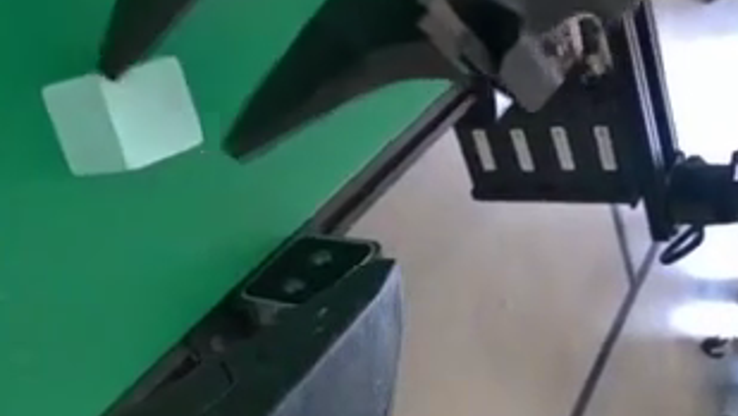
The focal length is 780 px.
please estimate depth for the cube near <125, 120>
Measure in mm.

247 millimeters from the camera.

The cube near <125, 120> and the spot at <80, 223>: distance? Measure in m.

I'd say 0.044 meters.

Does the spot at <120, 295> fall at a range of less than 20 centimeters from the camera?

nope

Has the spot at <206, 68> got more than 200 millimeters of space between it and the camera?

yep

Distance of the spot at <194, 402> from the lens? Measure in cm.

Somewhere near 7.1 centimeters.

